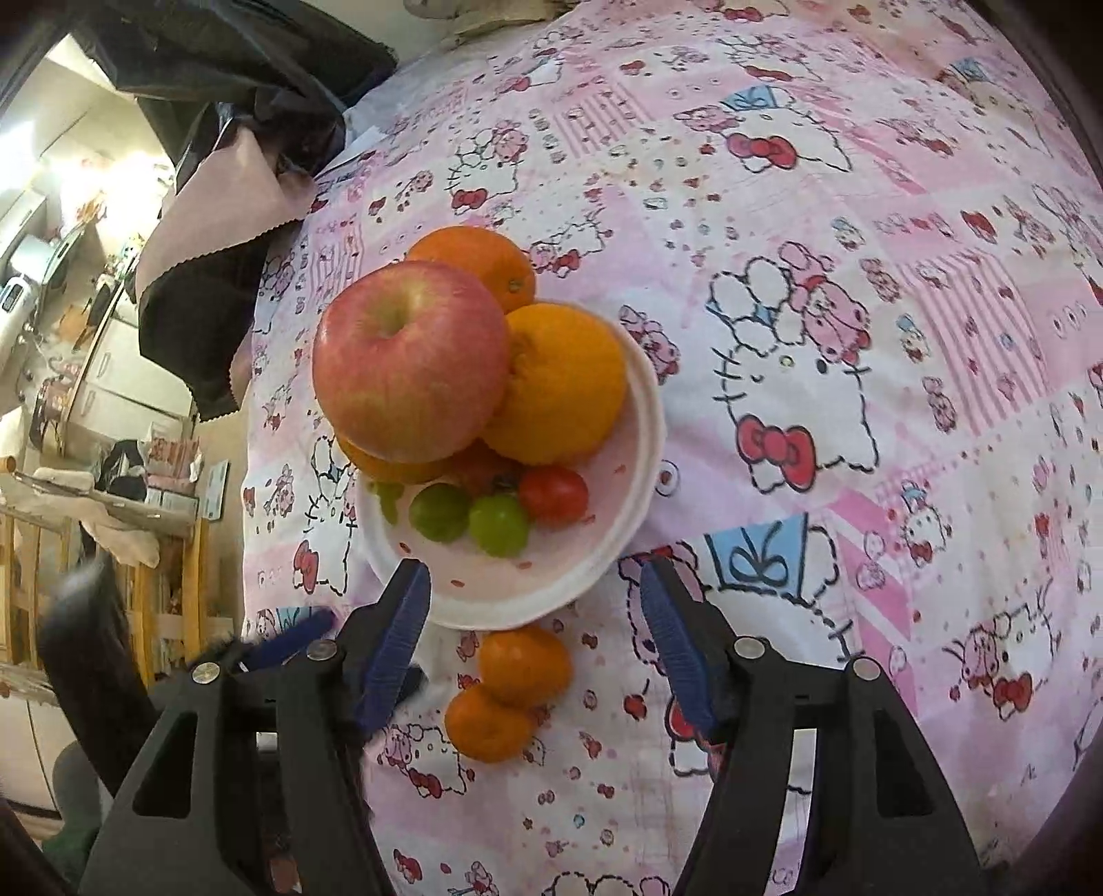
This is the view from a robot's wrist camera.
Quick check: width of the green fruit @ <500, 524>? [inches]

Around 1.2in

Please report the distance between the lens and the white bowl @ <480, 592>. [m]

Around 0.219m

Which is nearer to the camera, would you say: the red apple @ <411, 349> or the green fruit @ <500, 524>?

The red apple

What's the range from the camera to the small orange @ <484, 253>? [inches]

Around 8.1in

